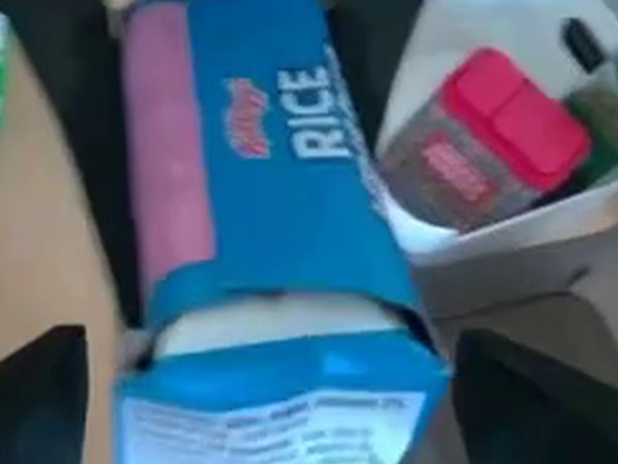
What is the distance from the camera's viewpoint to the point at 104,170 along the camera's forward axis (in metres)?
0.129

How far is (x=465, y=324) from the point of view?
0.409 metres

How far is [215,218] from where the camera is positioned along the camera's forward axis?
0.097 meters

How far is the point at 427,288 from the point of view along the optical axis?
0.369 metres

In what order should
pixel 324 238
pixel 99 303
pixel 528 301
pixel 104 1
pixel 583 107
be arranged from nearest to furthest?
pixel 324 238
pixel 104 1
pixel 99 303
pixel 583 107
pixel 528 301

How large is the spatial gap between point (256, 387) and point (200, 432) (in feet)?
0.039

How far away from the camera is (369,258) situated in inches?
3.72

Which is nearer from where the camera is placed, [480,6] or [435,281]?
[435,281]

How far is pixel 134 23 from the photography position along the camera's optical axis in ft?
0.418

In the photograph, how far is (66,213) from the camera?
35.8 centimetres

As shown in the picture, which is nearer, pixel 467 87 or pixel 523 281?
pixel 467 87

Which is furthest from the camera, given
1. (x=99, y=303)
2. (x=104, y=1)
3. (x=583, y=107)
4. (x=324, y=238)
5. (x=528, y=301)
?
(x=528, y=301)

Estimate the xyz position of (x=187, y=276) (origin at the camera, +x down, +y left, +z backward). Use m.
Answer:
(0.005, 0.014, -0.091)

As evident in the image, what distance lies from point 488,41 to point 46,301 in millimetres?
268

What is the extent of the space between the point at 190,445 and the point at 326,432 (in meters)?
0.017

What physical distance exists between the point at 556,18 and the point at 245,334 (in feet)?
1.319

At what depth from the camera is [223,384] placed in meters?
0.092

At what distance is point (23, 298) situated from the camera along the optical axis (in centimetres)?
33.1

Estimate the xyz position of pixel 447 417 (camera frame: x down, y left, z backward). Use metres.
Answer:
(0.084, -0.061, -0.381)

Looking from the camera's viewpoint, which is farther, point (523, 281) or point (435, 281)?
point (523, 281)

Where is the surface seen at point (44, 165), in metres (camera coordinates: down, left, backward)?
(-0.031, 0.123, -0.365)

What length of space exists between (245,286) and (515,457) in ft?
0.116

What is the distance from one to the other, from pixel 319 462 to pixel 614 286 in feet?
1.204
